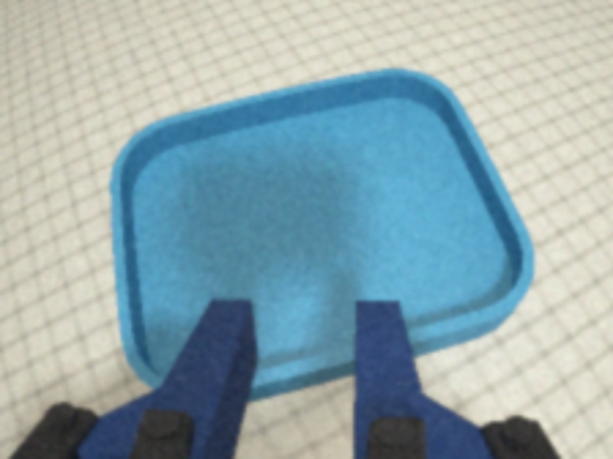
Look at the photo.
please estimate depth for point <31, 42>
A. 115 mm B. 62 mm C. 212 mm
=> C.
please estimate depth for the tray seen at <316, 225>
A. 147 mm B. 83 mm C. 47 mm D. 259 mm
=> A.
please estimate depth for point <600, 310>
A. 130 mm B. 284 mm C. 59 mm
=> A.
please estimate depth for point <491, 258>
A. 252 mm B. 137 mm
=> B.
